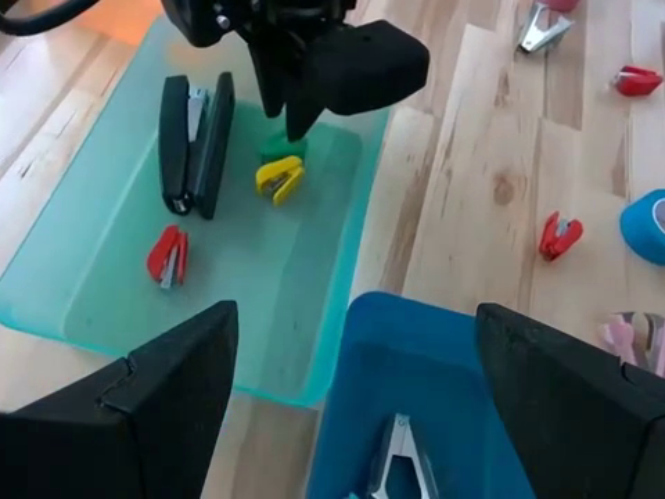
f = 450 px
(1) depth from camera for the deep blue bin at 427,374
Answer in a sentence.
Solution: In camera coordinates, the deep blue bin at 427,374 has a depth of 31.5 cm.
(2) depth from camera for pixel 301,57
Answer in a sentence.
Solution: In camera coordinates, pixel 301,57 has a depth of 26.7 cm.
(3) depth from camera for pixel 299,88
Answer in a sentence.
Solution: In camera coordinates, pixel 299,88 has a depth of 28.7 cm.
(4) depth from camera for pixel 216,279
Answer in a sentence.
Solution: In camera coordinates, pixel 216,279 has a depth of 32.2 cm.
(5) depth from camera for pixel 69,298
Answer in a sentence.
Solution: In camera coordinates, pixel 69,298 has a depth of 29.8 cm.
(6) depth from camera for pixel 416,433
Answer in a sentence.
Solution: In camera coordinates, pixel 416,433 has a depth of 29.0 cm.
